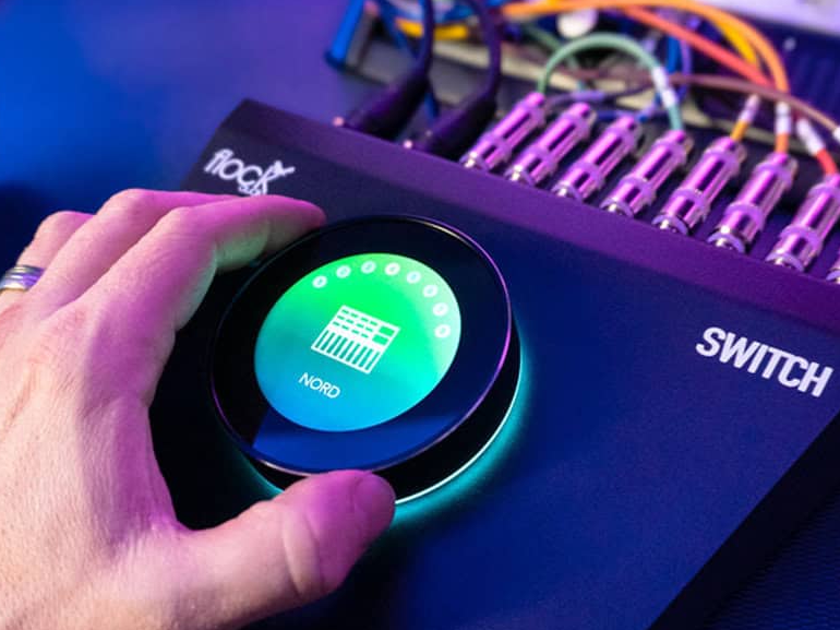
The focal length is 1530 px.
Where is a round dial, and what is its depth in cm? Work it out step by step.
Pixel: (369, 354)
Edges: (215, 390), (510, 318)
Size in pixels = √((510 − 215)² + (390 − 318)²) = 304 px
Actual size ≈ 8.0 cm
Distance = focal length × actual size ÷ size in pixels = 1530 × 8.0 ÷ 304 = 40.3 cm
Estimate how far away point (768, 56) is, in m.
0.52
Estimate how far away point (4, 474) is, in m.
0.38
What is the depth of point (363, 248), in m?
0.43
